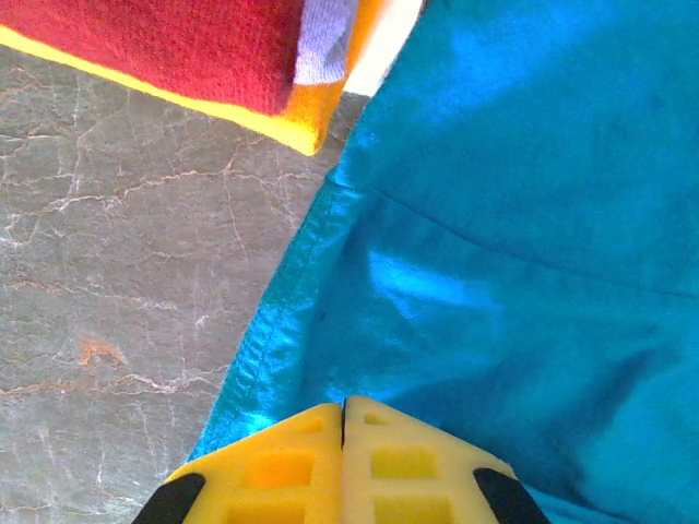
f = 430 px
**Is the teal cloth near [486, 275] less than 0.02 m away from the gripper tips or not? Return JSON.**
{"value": false}

